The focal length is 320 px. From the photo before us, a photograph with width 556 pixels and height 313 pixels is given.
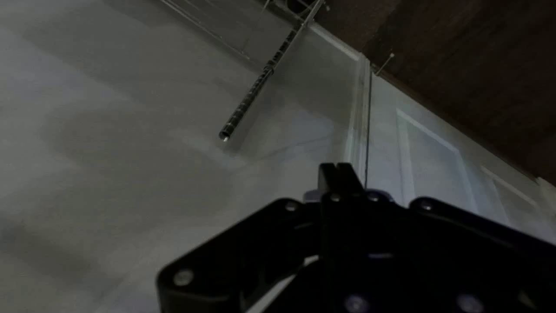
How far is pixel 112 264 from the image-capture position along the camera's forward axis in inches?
15.23

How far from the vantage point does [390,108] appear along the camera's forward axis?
1.198 metres

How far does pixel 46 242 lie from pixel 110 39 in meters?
0.447

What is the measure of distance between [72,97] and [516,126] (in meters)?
1.678

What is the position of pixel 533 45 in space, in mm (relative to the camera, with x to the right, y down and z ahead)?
(970, -428, 1219)

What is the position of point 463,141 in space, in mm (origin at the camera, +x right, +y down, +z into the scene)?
(797, -69, 1385)

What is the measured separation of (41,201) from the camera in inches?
15.61

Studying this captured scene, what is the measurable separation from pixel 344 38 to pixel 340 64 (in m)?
0.225

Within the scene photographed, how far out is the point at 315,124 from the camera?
32.99 inches

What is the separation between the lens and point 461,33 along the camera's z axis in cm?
125.7

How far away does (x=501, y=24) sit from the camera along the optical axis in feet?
3.947

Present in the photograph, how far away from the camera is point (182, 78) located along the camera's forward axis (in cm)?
68.7

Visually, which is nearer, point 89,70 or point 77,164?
point 77,164

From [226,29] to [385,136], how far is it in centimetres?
57.7

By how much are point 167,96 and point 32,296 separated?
1.305 feet

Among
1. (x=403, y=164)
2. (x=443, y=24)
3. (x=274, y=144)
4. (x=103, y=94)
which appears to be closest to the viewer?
(x=103, y=94)

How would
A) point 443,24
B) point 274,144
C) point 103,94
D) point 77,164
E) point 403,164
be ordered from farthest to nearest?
1. point 443,24
2. point 403,164
3. point 274,144
4. point 103,94
5. point 77,164

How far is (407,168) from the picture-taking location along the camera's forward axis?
0.935 m

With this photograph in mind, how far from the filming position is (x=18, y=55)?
508 mm

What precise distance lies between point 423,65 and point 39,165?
54.92 inches

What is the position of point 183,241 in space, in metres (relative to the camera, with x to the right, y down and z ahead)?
(-0.136, 0.117, 0.448)

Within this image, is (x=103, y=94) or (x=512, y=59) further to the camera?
(x=512, y=59)
